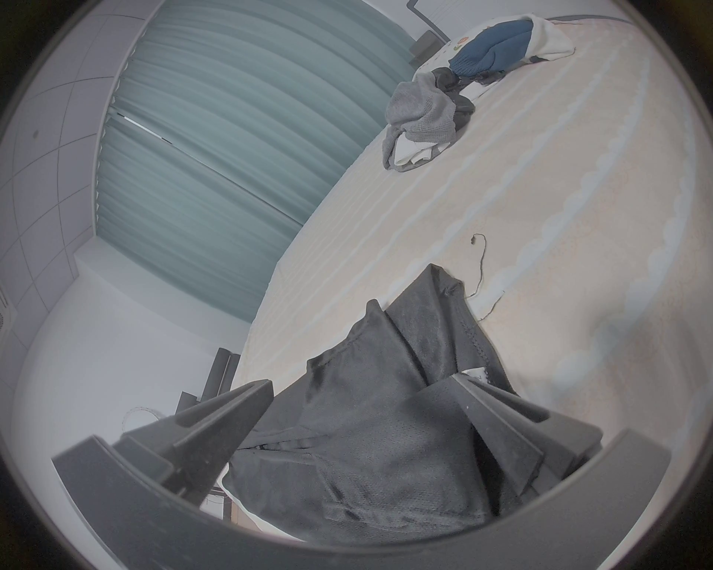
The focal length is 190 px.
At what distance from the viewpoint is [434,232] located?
0.670 feet

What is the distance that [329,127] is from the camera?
1.074 m

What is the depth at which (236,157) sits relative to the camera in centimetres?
111.3

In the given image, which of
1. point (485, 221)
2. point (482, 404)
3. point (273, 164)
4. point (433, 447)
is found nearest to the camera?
point (482, 404)

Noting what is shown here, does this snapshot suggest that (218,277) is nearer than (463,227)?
No

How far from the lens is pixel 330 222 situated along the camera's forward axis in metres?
0.670

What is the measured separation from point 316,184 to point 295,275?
956 mm

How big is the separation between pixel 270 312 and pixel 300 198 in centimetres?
100.2

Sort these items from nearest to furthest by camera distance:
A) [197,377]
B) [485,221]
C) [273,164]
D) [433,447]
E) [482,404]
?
[482,404] < [433,447] < [485,221] < [273,164] < [197,377]

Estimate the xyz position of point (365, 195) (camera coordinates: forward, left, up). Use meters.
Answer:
(0.486, -0.023, 0.242)

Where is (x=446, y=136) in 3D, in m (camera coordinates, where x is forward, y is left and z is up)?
(0.245, -0.145, 0.241)

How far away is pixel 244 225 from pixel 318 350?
165.5cm

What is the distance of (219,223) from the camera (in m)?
1.452

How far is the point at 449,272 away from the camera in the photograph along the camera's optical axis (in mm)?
164

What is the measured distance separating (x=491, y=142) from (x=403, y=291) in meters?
0.234

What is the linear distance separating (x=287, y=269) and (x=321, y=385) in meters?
0.825

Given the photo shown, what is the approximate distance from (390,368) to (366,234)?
0.851 feet

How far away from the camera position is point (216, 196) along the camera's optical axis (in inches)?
50.71

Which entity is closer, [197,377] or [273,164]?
[273,164]

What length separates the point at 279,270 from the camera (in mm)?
1232

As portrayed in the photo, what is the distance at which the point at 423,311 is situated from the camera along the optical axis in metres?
0.151

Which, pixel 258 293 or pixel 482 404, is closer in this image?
pixel 482 404

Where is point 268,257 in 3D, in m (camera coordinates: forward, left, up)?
(1.759, 0.853, 0.272)
